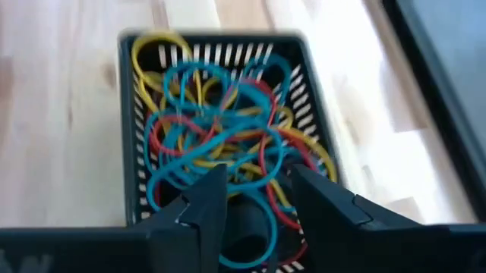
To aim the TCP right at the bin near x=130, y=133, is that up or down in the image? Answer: Up.
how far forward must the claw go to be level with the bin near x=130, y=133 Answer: 17 mm.
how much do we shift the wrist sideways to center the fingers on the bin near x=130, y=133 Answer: 65 mm left.
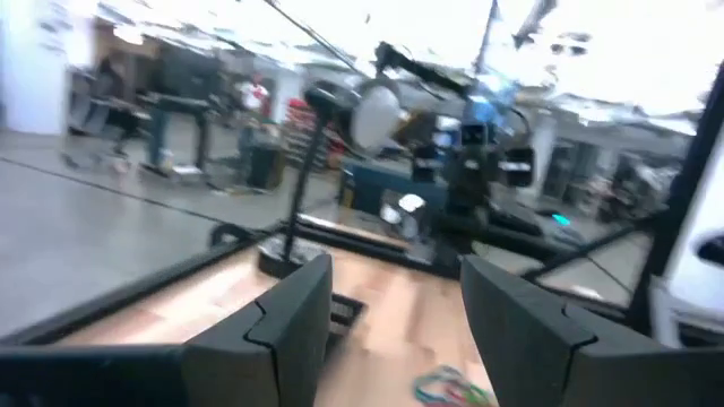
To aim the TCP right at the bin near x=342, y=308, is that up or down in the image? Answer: Down.
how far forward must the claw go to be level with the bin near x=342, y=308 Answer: 262 mm.
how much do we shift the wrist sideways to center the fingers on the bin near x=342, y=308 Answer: 38 mm left.
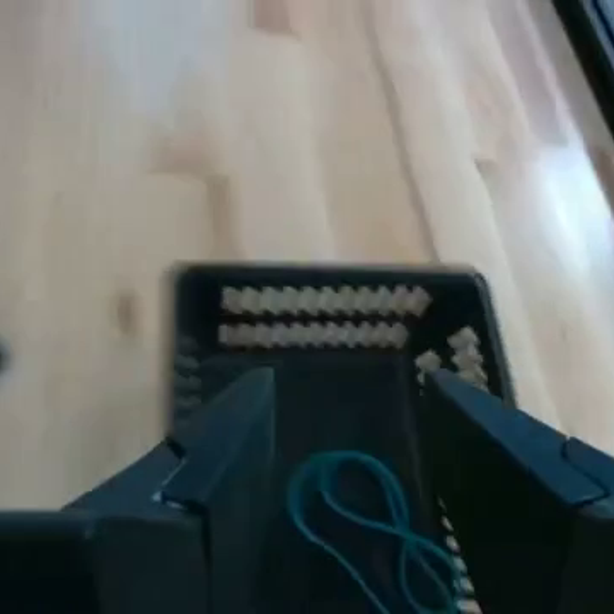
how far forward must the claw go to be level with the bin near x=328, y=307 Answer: 94 mm.
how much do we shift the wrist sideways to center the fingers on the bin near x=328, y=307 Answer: 3 mm left.
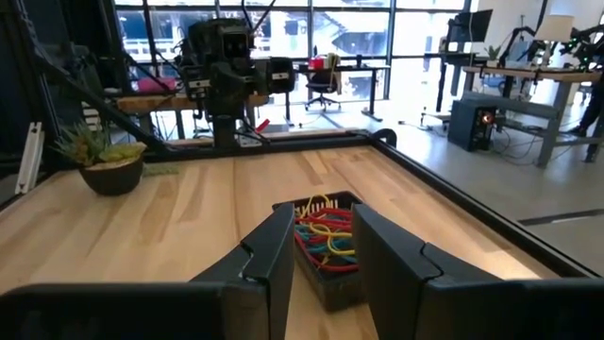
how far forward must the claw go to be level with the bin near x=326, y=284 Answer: 128 mm.
